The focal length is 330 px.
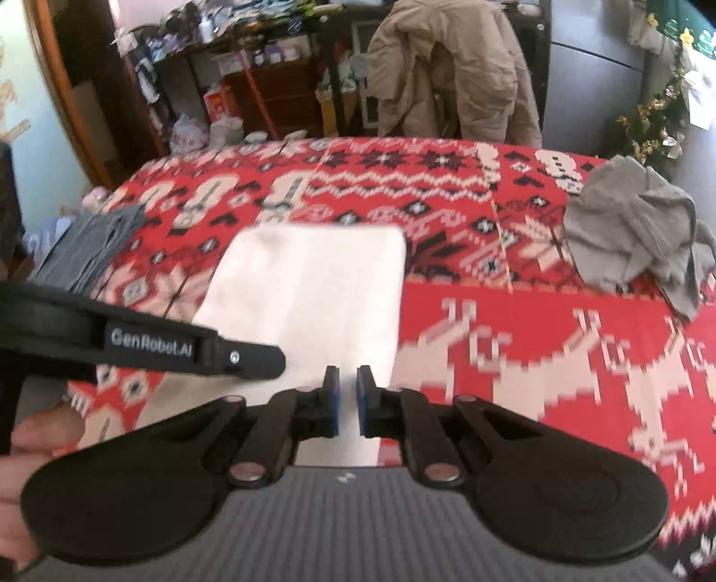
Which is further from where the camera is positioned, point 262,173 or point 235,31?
point 235,31

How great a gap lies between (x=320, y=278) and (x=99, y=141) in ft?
10.277

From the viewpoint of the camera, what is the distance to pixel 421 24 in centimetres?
70.8

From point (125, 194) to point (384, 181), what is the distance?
472 millimetres

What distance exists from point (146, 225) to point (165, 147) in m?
1.858

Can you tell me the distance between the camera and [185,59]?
5.553 feet

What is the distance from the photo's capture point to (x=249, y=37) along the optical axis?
1.303 metres

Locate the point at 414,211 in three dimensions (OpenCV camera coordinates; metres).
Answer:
(0.073, -0.086, 0.341)

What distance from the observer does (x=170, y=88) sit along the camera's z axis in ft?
5.836

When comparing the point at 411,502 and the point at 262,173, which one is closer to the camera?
the point at 411,502

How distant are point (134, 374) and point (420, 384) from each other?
238 millimetres

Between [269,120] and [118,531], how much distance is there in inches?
70.71

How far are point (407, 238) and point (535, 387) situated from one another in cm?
18.1

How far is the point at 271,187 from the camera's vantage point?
1.362 feet

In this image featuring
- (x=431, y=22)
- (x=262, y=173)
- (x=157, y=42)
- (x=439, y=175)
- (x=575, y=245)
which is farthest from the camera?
(x=157, y=42)

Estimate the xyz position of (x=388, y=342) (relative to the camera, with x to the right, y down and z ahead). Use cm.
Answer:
(2.5, 2.9, 19.4)

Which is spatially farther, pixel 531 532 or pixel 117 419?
pixel 117 419

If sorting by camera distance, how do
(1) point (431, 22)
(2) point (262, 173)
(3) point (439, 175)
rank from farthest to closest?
(1) point (431, 22), (2) point (262, 173), (3) point (439, 175)

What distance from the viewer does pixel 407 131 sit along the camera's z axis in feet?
3.451

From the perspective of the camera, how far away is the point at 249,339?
0.650 feet

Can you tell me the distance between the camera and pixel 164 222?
0.402m

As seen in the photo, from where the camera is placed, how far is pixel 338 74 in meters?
1.295

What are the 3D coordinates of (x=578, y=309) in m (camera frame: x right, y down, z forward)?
(0.195, 0.014, 0.228)
